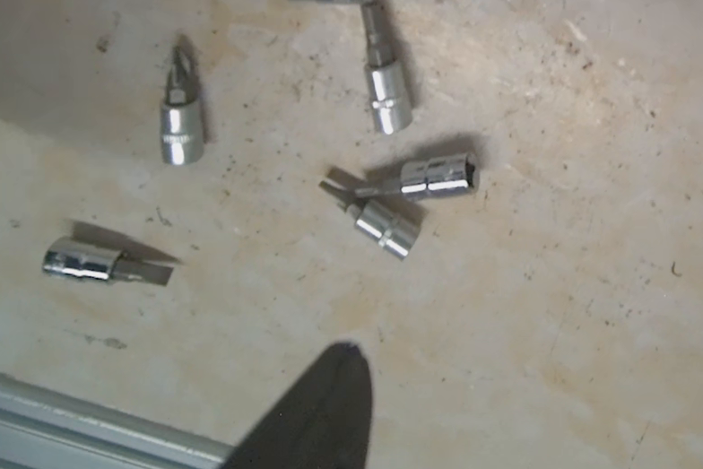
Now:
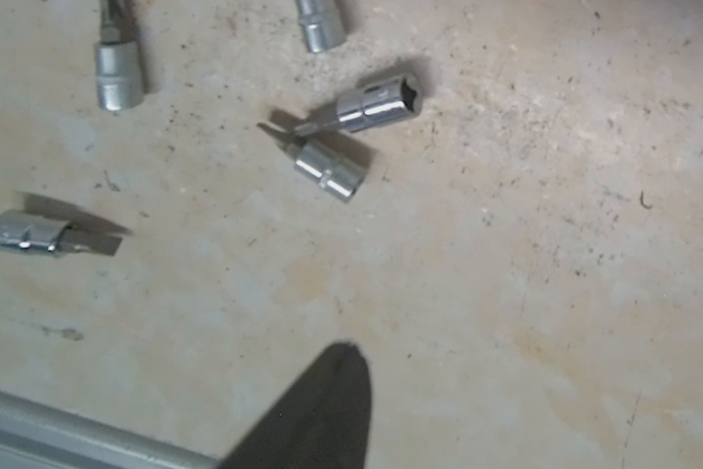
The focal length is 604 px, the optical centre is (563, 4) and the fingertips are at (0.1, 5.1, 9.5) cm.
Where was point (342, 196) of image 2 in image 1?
[400, 254]
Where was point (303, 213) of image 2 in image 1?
[353, 257]
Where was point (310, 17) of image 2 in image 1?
[384, 101]
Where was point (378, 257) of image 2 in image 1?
[422, 299]
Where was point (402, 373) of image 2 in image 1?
[435, 393]
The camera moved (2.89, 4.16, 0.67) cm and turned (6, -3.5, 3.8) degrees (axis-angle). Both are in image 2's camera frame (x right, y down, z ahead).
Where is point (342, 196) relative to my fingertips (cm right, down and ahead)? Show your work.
In image 1: (400, 254)
Lens distortion: small
With the camera's turn undone = (400, 254) rotated by (-6, 3.5, -3.8) degrees = (451, 337)
Parallax in y = 337 - 196 = 141 px
Pixels from centre = 337 - 4 = 333 px
Depth = (focal length * move down - pixels from centre * move ahead) / parallax = (604 * 4.16 - 333 * 0.67) / 141 = (2512.64 - 223.11) / 141 = 2289.53 / 141 = 16.2 cm
Right of the camera ≈ -5.9 cm
Down from the camera ≈ 4.8 cm
From the fingertips = (right, down, depth) - fingertips = (-5.9, 4.8, 16.2) - (0.1, 5.1, 9.5) = (-6.0, -0.3, 6.7) cm
Between the fingers? no
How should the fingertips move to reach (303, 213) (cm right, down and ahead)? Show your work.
In image 1: (353, 257)
Lens distortion: small
With the camera's turn undone = (353, 257) rotated by (-6, 3.5, -3.8) degrees = (404, 342)
Parallax in y = 342 - 213 = 129 px
Pixels from centre = 342 - 4 = 338 px
Depth = (focal length * move down - pixels from centre * move ahead) / parallax = (604 * 4.16 - 338 * 0.67) / 129 = (2512.64 - 226.46) / 129 = 2286.18 / 129 = 17.7 cm
Right of the camera ≈ -7.6 cm
Down from the camera ≈ 5.7 cm
From the fingertips = (right, down, depth) - fingertips = (-7.6, 5.7, 17.7) - (0.1, 5.1, 9.5) = (-7.7, 0.6, 8.2) cm
Between the fingers? no
